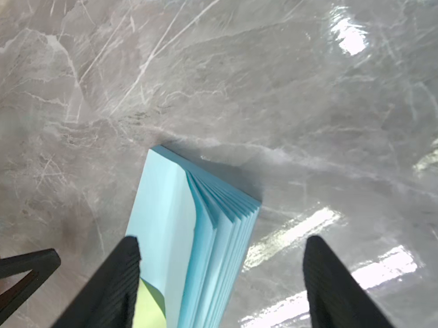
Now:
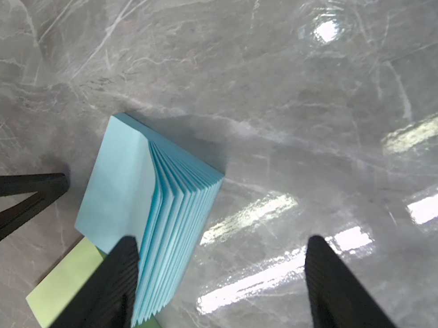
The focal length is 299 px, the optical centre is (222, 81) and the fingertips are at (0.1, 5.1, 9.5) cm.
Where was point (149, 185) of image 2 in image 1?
[189, 215]
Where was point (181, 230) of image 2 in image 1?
[222, 260]
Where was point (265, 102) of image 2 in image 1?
[297, 128]
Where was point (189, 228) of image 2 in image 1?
[230, 258]
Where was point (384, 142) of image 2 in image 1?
[424, 164]
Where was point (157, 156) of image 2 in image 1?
[194, 187]
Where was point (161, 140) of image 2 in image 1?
[197, 171]
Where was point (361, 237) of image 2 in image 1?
[408, 264]
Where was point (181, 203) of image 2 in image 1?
[221, 233]
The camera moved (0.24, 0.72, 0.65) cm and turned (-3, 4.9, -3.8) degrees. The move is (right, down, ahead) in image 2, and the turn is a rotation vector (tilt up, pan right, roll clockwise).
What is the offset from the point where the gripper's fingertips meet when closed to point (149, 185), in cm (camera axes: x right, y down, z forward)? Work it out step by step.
In image 1: (189, 215)
Lens distortion: small, but non-square pixels can throw off triangulation
Depth by eye ≈ 15.5 cm
Right of the camera ≈ -3.8 cm
Down from the camera ≈ 5.0 cm
Offset = (right, down, depth) - fingertips = (-3.8, 5.0, 15.5) - (0.1, 5.1, 9.5) = (-3.9, -0.1, 6.0) cm
Between the fingers? no
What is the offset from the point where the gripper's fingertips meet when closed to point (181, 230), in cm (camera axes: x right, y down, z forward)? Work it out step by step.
In image 1: (222, 260)
Lens distortion: small
Without the rotation = (222, 260) rotated by (3, -4.9, 3.8) degrees = (186, 239)
Parallax in y = 239 - 230 = 9 px, too small to triangulate
Depth by eye ≈ 15.6 cm
Right of the camera ≈ -2.2 cm
Down from the camera ≈ 7.2 cm
Offset = (right, down, depth) - fingertips = (-2.2, 7.2, 15.6) - (0.1, 5.1, 9.5) = (-2.3, 2.1, 6.1) cm
Between the fingers? no
